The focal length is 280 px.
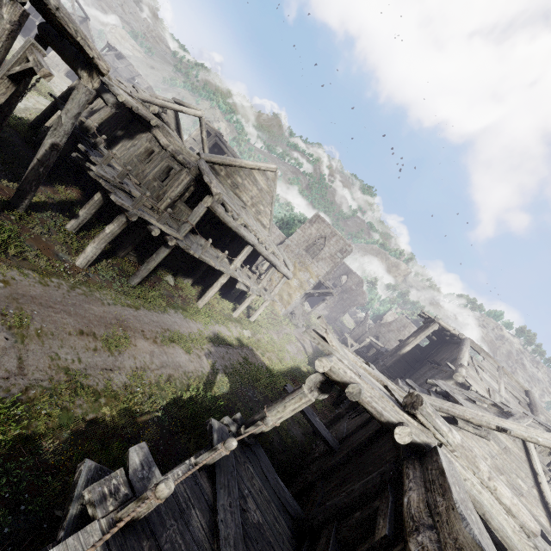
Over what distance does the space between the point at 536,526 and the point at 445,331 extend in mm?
18452

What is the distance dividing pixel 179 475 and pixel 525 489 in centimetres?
1508

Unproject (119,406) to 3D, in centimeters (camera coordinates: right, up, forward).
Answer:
(-377, -317, 665)

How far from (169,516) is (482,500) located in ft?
16.7

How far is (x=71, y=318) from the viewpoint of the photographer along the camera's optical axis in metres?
7.58

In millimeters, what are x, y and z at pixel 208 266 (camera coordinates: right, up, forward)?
(-4390, 595, 18125)

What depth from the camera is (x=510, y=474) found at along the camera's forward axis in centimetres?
1174

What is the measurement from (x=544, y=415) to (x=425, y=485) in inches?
809

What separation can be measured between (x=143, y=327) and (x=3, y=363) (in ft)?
14.8

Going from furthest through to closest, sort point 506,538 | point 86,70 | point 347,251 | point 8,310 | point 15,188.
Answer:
point 347,251
point 15,188
point 86,70
point 8,310
point 506,538

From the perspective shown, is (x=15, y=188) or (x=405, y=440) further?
(x=15, y=188)

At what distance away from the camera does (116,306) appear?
9508mm

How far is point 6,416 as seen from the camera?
4.65 meters

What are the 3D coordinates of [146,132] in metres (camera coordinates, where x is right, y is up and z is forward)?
(-7.19, 8.01, 15.39)

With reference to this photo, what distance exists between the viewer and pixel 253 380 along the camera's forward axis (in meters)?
13.9

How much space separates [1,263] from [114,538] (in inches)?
286

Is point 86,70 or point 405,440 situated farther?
point 86,70

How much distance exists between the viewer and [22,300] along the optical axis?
22.1ft

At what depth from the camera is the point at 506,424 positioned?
8.51 metres

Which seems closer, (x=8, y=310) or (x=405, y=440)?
(x=405, y=440)

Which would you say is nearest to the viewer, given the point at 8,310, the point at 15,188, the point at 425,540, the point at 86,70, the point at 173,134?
the point at 425,540

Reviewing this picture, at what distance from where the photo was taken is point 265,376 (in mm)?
15844

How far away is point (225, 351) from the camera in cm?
1398
